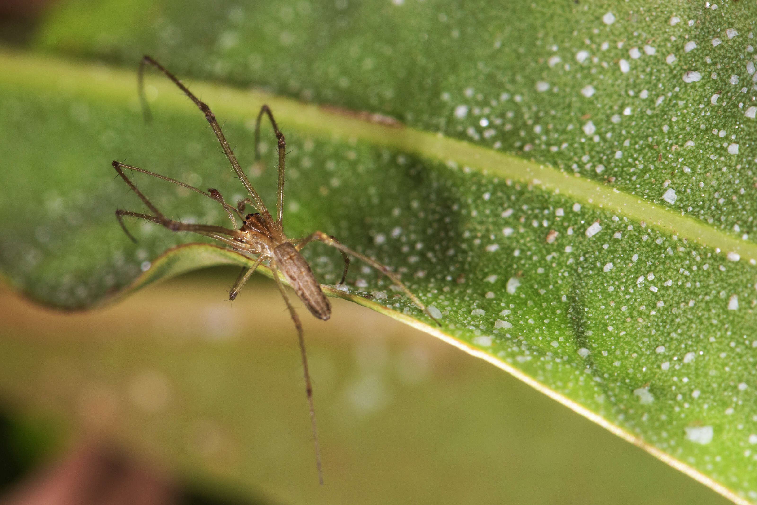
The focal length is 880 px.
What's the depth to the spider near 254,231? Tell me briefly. Around 5.2 cm.
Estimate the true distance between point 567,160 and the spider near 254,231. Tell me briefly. 1.9 cm or so.
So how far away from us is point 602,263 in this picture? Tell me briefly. Maybe 4.0 cm.
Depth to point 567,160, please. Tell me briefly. Close to 4.2 cm.
